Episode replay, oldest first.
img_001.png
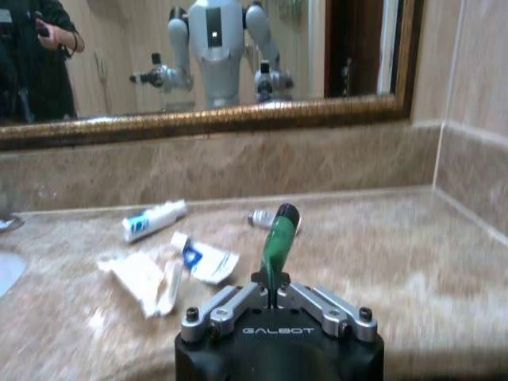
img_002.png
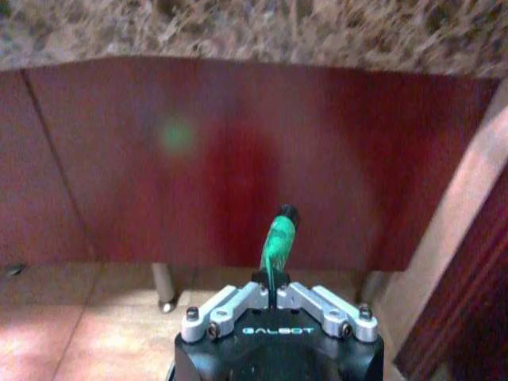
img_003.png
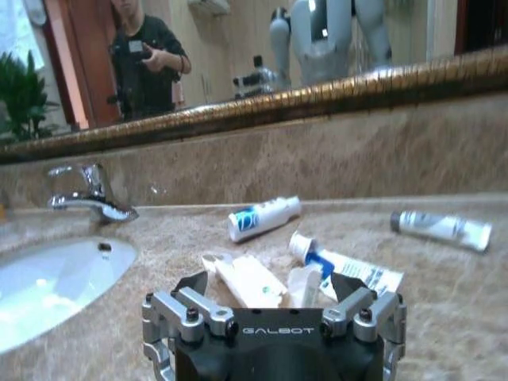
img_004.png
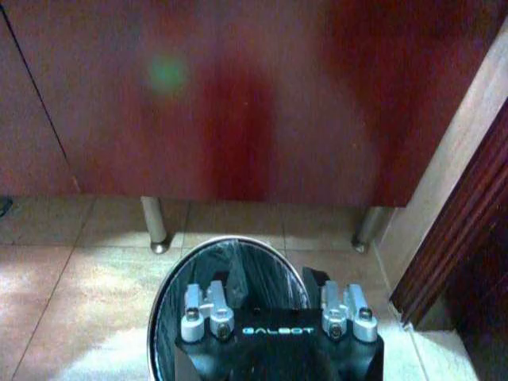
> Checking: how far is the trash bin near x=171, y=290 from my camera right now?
387 mm.
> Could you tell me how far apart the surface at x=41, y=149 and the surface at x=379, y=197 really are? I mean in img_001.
846 mm.
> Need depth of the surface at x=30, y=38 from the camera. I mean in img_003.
1334 mm.
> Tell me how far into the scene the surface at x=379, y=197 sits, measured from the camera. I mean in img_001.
621 mm.
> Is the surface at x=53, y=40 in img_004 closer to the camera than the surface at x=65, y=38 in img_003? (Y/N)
Y.
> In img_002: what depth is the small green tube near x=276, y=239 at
234 mm.
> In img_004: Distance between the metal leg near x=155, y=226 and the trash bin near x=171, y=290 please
330 mm.
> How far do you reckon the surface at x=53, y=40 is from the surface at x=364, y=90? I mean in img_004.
509 mm.
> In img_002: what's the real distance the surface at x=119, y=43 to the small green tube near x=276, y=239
285 mm.
